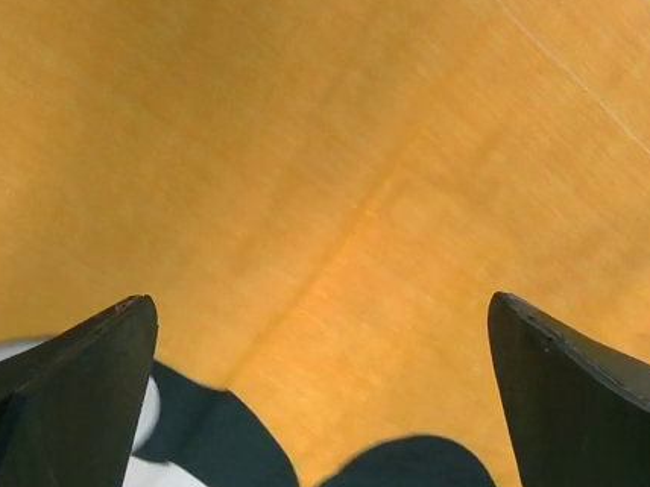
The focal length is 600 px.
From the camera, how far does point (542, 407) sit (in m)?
0.113

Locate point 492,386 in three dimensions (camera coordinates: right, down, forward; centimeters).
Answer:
(9.4, 8.0, 33.3)

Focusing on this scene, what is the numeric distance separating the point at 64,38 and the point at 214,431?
0.199 metres

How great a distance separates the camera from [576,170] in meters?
0.297

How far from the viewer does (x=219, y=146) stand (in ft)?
0.839

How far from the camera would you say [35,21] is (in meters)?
0.225

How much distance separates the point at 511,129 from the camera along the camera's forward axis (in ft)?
0.926

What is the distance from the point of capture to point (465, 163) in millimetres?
283

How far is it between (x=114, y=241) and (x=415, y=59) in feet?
0.509

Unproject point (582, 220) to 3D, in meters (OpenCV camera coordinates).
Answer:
(0.133, -0.012, 0.309)

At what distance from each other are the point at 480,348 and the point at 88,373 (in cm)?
25.2

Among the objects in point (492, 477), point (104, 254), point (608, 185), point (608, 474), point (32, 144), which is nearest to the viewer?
point (608, 474)

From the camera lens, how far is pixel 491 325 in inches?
5.82

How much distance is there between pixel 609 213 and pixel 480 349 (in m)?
0.098

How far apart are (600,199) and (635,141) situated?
0.108ft

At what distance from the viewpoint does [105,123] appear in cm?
24.3

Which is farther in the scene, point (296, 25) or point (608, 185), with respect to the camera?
point (608, 185)

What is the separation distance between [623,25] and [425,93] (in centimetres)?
10.1

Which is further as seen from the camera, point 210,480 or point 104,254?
point 210,480

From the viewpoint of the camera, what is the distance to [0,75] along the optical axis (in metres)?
0.229

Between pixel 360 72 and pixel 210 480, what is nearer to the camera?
pixel 360 72

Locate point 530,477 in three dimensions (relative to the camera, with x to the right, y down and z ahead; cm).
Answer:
(4.1, 4.7, 12.0)

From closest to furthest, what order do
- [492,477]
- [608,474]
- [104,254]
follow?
[608,474] < [104,254] < [492,477]
